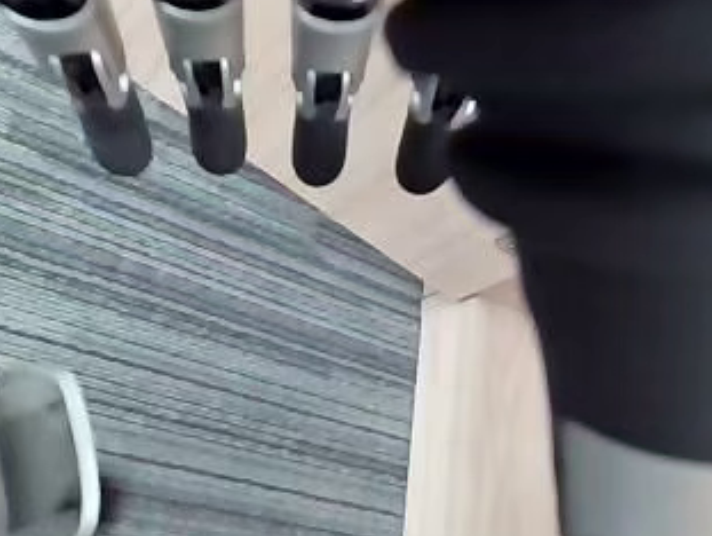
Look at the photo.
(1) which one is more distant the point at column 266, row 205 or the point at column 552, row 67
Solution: The point at column 266, row 205.
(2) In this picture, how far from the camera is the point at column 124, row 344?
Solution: About 466 mm.
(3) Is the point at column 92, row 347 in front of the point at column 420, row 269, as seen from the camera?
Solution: Yes.
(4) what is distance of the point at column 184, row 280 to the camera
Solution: About 507 mm.
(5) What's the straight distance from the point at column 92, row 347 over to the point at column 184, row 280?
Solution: About 85 mm.
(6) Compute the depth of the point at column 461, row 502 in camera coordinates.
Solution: About 513 mm.
